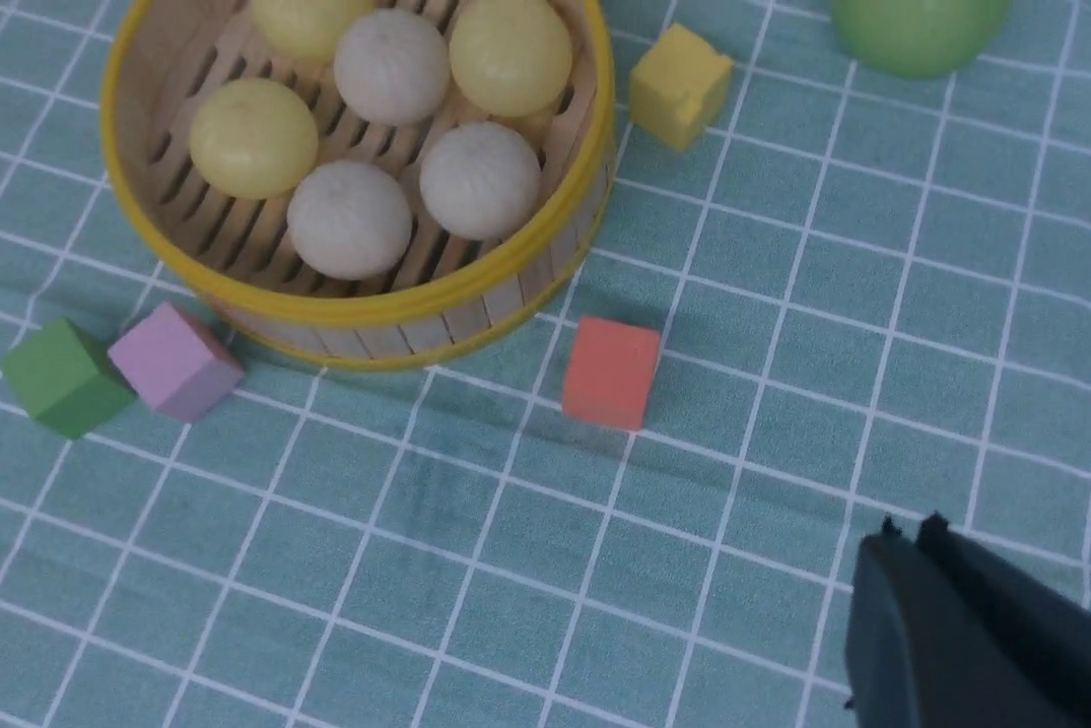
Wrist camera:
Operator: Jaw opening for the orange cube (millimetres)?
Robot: 36 millimeters
